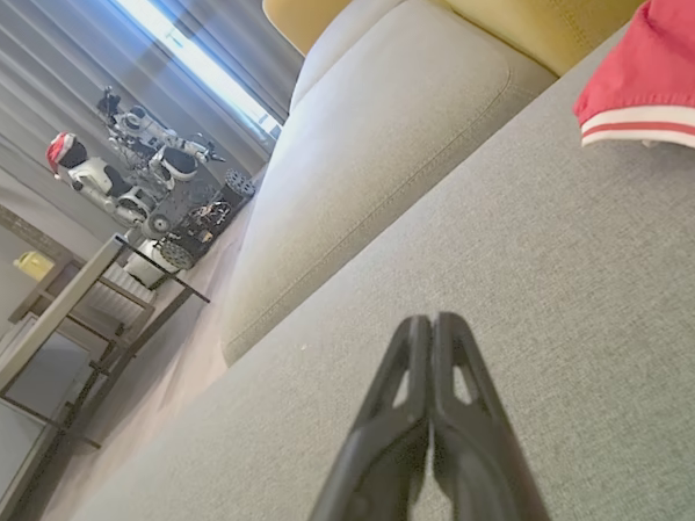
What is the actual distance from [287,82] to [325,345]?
3672mm

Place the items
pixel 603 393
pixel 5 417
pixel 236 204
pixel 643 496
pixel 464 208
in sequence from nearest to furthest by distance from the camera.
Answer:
pixel 643 496, pixel 603 393, pixel 464 208, pixel 5 417, pixel 236 204

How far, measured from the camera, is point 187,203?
11.949 ft

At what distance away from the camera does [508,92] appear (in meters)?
0.636

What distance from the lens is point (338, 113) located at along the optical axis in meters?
1.064

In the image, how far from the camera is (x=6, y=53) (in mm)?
3735

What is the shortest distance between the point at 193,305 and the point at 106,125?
1695 millimetres

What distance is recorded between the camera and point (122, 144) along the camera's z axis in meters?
3.714

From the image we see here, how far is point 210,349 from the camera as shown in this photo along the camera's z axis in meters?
2.116

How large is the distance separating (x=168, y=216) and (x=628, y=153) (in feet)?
11.668

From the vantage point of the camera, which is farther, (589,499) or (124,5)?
(124,5)

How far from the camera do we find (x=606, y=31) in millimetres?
540

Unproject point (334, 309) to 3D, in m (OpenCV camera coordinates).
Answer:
(-0.009, 0.037, 0.432)

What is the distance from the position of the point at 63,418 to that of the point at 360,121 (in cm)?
241.6

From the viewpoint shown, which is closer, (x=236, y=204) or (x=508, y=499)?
(x=508, y=499)

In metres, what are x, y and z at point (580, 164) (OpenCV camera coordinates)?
(0.127, -0.053, 0.300)

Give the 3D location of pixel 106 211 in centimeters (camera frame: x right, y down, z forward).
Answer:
(-156.4, -31.4, 400.5)

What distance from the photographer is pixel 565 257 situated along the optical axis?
10.17 inches

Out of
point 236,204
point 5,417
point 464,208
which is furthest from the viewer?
point 236,204

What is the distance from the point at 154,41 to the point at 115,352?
6.243 feet

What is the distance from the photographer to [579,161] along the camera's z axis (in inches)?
11.97

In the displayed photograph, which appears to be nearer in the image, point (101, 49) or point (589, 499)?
point (589, 499)

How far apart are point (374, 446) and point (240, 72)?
3986 mm
